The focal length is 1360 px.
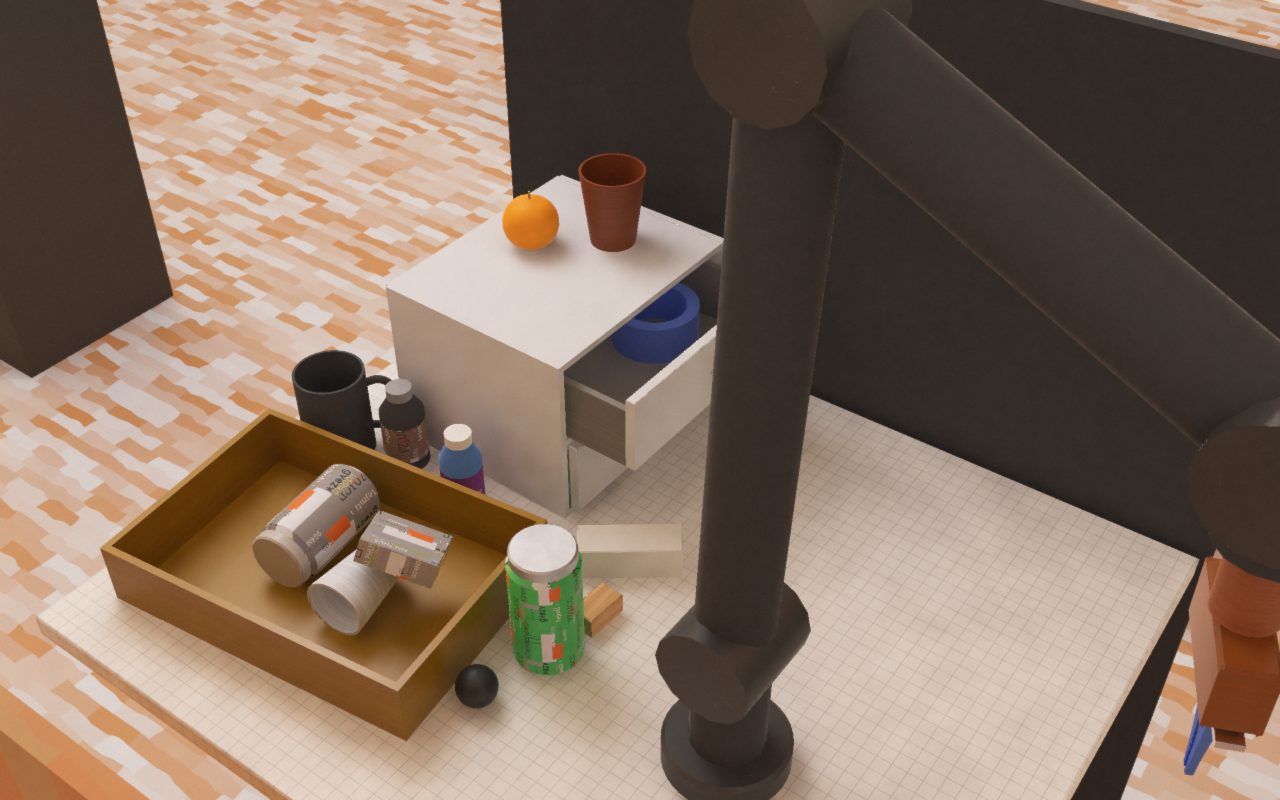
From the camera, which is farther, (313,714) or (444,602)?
(444,602)

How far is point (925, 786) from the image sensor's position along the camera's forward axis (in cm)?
127.2

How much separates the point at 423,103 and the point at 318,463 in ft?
9.69

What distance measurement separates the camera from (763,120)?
81.1cm

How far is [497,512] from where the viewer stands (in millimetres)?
1462

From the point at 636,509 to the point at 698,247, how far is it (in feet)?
1.03

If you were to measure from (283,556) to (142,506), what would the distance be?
1631mm

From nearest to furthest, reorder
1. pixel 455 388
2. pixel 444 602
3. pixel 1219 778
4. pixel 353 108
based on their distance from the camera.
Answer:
1. pixel 444 602
2. pixel 455 388
3. pixel 1219 778
4. pixel 353 108

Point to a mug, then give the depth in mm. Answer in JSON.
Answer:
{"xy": [341, 405], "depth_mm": 1556}

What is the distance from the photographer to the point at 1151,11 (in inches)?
192.90

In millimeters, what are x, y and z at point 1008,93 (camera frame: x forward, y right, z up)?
(1355, 366, 304)

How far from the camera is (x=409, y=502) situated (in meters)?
1.53

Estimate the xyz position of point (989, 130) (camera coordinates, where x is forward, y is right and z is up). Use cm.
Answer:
(76.9, 19.7, 15.2)

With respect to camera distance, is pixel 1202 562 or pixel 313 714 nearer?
pixel 313 714

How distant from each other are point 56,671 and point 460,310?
4.972ft

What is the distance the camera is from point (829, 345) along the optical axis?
1.67 m

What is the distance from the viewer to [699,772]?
1.24 meters

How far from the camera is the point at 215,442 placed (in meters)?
3.06
